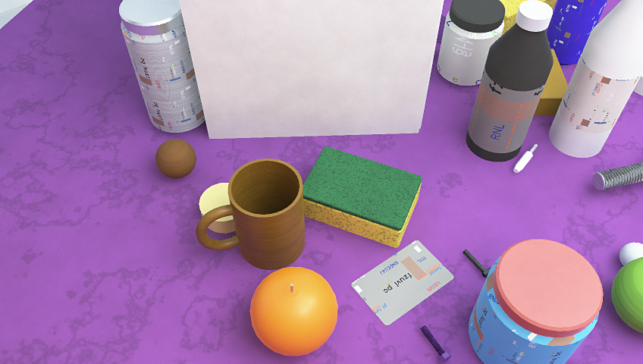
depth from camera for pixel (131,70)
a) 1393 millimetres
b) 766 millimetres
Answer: b
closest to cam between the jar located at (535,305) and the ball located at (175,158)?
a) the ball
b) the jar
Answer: b
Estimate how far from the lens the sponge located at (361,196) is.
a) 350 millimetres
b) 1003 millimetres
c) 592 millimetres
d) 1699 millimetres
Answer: c
